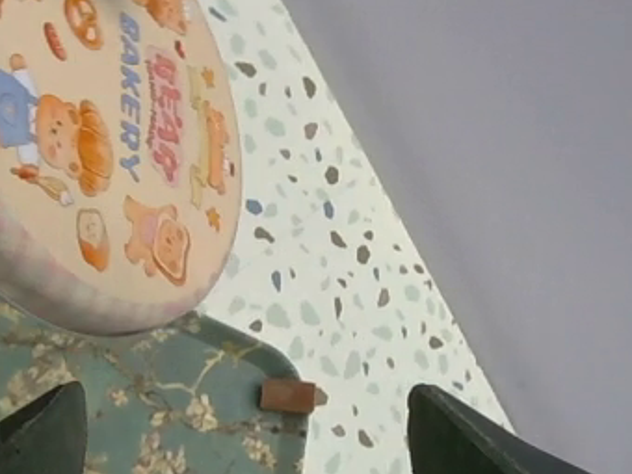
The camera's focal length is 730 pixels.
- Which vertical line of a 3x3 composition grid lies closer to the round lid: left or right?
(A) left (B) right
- (A) left
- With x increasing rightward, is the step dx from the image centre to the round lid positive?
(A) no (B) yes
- (A) no
